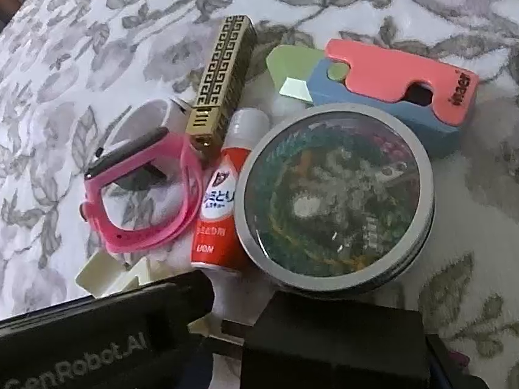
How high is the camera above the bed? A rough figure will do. 0.14 metres
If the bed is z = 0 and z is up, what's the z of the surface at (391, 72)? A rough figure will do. 0.02 metres
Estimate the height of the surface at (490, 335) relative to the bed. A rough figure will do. 0.00 metres
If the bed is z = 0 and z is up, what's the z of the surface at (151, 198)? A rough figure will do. 0.00 metres
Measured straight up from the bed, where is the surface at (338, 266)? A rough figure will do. 0.03 metres
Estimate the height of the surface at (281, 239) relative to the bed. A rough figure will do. 0.03 metres
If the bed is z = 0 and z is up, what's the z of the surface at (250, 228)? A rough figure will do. 0.03 metres
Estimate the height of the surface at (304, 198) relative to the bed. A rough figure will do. 0.03 metres
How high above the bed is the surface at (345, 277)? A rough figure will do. 0.03 metres
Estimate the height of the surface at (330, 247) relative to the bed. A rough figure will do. 0.03 metres
